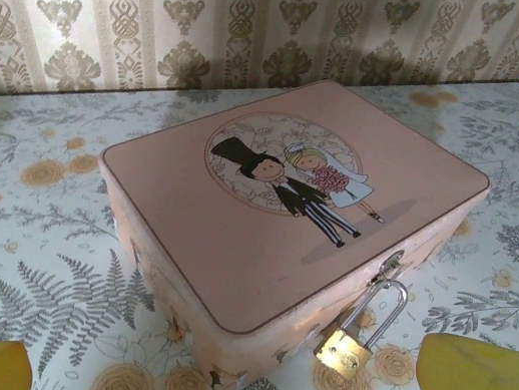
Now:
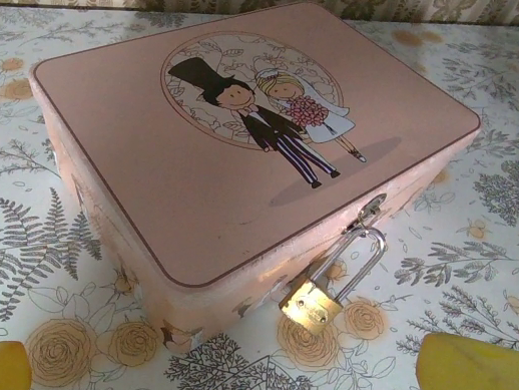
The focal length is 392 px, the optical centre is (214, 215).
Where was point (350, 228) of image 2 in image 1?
[374, 280]
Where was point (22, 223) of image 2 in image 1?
[87, 280]
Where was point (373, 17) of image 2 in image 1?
[390, 82]
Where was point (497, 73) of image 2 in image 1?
[515, 127]
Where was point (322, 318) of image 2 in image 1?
[353, 363]
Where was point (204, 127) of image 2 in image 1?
[243, 198]
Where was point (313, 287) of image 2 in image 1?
[343, 334]
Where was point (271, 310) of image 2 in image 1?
[306, 356]
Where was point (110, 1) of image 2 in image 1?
[155, 83]
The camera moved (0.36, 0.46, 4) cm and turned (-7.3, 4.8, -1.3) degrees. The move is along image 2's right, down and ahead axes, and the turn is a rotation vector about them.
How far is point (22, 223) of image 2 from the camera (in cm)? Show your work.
Match in image 1: (87, 280)
Lens distortion: small
With the camera's turn undone = (87, 280) rotated by (7.3, -4.8, 1.3) degrees = (51, 227)
Disparity in x = 51 − 22 = 29 px
Pixels from centre = 51 − 214 = -163 px
Depth = (focal length × move right − pixels from centre × move ahead) / disparity = (392 × 0.36 − (-163) × 4) / 29 = (141.12 − (-652)) / 29 = 793.12 / 29 = 27.3 cm
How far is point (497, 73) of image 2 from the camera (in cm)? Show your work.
Match in image 1: (515, 127)
Lens distortion: small
With the camera's turn undone = (515, 127) rotated by (7.3, -4.8, 1.3) degrees = (478, 86)
Disparity in x = 478 − 497 = -19 px
Pixels from centre = 478 − 214 = 264 px
Depth = (focal length × move right − pixels from centre × move ahead) / disparity = (392 × 0.36 − 264 × 4) / (-19) = (141.12 − 1056) / (-19) = -914.88 / (-19) = 48.2 cm
